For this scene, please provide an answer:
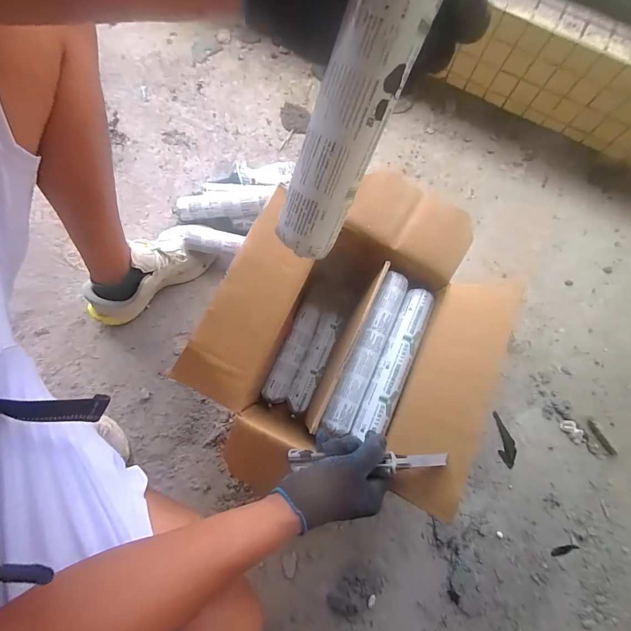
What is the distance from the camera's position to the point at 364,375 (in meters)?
0.515

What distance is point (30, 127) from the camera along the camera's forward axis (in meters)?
0.367

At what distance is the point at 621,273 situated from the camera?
2.498 ft

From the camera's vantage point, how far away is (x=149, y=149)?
2.690 feet

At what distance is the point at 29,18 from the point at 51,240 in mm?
637

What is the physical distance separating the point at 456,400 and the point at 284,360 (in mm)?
336

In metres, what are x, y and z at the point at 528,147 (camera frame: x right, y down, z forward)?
(0.497, -0.392, 0.810)

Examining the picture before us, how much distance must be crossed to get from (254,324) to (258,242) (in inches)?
4.30

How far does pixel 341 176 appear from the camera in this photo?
0.236 m

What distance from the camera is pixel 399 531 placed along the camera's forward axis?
0.670 metres

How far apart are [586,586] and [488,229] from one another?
72.4cm

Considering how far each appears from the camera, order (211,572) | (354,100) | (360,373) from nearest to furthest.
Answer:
(354,100) → (211,572) → (360,373)

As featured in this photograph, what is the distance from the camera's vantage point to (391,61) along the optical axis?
0.652 feet

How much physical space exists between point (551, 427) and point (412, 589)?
1.366 feet

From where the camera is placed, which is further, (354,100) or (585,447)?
(585,447)

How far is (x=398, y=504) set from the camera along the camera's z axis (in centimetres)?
68.7

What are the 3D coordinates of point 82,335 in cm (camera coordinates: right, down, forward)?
(-48.8, 4.2, 72.6)

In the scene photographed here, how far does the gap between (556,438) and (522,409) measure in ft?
0.269

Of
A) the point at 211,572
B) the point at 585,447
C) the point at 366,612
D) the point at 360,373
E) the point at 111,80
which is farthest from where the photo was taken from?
the point at 111,80

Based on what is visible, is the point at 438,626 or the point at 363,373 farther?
the point at 438,626

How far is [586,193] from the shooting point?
0.786 metres

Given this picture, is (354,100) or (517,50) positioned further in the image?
(517,50)

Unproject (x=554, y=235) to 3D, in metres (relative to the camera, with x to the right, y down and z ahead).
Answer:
(0.541, -0.180, 0.784)
